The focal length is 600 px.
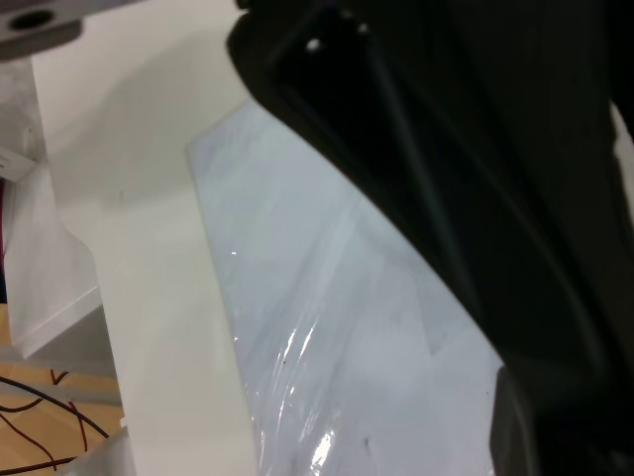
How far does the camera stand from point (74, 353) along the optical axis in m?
0.910

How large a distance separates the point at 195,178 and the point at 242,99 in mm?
56

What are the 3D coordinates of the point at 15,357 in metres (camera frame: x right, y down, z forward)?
(-0.430, 0.166, 0.883)

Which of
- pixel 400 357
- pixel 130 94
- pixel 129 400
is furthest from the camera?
pixel 130 94

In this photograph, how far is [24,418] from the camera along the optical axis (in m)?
1.302

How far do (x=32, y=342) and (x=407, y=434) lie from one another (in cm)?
76.3

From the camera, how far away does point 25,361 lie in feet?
2.887

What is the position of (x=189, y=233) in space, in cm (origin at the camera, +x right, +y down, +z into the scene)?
(-7.4, -0.6, 36.5)

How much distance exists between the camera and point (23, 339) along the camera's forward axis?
0.887 m

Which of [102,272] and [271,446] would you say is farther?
[102,272]

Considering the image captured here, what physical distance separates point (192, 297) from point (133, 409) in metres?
0.072

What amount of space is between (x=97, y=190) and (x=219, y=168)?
4.35 inches

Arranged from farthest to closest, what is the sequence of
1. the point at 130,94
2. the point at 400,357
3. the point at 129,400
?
1. the point at 130,94
2. the point at 129,400
3. the point at 400,357

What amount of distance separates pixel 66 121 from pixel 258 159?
20.2 cm

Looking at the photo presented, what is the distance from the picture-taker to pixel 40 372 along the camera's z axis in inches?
39.44

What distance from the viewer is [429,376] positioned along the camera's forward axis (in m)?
0.259

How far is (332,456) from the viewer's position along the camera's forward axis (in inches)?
10.82

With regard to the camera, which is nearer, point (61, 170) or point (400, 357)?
point (400, 357)

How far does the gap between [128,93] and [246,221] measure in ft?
0.537

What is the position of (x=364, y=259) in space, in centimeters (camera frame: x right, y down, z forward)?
(2.6, 0.8, 29.5)

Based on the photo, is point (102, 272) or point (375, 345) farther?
point (102, 272)

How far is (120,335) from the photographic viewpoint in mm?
372

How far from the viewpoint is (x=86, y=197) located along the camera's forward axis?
42.9 cm
